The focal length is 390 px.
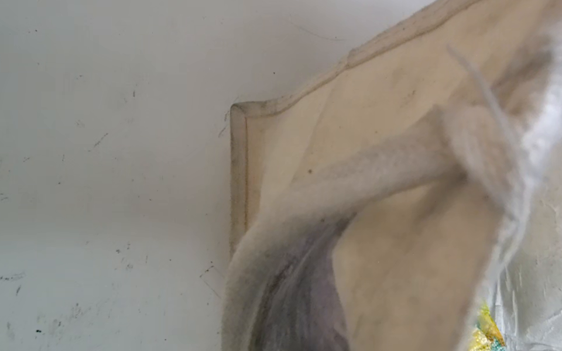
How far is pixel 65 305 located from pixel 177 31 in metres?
0.232

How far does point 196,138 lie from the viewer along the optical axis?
37.2 cm

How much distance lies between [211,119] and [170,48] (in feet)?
0.236

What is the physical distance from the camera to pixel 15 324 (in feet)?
0.996

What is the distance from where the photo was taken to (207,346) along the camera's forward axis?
0.312m

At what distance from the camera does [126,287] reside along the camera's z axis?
320 mm

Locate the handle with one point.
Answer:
(379, 174)

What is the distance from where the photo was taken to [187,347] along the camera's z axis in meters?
0.310

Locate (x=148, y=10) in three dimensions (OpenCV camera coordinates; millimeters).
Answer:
(-111, -138, 409)

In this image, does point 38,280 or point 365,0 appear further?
point 365,0

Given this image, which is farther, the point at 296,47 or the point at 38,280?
the point at 296,47

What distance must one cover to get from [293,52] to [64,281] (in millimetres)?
269

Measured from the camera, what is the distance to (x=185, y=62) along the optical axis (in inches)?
15.63

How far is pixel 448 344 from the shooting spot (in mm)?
63

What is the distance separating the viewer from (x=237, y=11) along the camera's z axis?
0.431 meters

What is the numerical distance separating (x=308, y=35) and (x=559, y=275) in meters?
0.334

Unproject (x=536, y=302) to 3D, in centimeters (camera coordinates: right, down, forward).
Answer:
(19.9, 9.4, 26.4)
